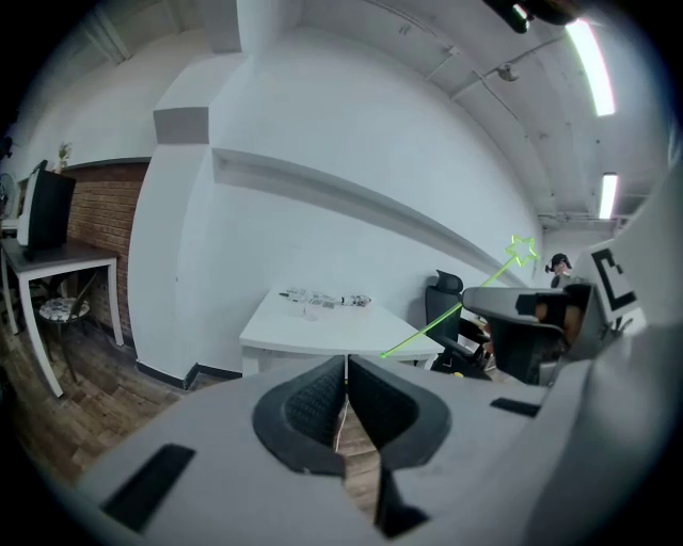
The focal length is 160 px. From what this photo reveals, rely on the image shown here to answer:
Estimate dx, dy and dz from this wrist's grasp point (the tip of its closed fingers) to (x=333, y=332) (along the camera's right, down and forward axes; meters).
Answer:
(-0.044, 0.175, 0.487)

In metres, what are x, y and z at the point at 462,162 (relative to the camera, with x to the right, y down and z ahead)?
(1.116, -1.032, 1.120)

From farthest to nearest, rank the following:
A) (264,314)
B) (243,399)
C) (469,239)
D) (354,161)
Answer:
(469,239) → (354,161) → (264,314) → (243,399)

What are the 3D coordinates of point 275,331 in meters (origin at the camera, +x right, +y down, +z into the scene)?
(-0.220, 0.192, 0.491)

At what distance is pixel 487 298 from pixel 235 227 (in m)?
1.113

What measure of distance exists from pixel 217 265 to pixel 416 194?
54.57 inches

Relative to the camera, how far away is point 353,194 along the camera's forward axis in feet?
3.407

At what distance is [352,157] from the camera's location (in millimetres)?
841

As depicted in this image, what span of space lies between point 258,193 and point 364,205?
69.7cm

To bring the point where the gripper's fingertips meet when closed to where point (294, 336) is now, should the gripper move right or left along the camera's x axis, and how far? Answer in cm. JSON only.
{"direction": "left", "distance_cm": 16.7}

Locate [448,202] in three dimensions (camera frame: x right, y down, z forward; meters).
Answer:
(0.855, -0.575, 1.104)

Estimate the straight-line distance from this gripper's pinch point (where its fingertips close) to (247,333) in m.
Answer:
0.447

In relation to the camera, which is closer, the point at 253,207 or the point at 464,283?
the point at 253,207

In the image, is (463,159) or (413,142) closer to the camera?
(413,142)

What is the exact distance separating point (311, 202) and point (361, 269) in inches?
22.12

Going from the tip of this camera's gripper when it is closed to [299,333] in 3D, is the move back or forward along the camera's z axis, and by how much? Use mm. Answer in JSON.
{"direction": "forward", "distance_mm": 409}

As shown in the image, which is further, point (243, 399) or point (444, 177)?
point (444, 177)

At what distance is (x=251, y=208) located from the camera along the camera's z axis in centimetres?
86.3

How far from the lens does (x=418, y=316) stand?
135.3cm

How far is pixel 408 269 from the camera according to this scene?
124.7 cm

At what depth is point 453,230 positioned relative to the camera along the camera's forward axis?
1.157 meters

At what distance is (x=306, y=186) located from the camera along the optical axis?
3.092ft

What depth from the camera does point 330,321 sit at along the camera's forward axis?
0.690 metres

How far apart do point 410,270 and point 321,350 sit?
3.395 ft

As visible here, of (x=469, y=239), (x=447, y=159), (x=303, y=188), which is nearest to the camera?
(x=303, y=188)

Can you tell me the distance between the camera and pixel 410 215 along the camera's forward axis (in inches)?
45.45

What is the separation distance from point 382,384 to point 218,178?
1.236 metres
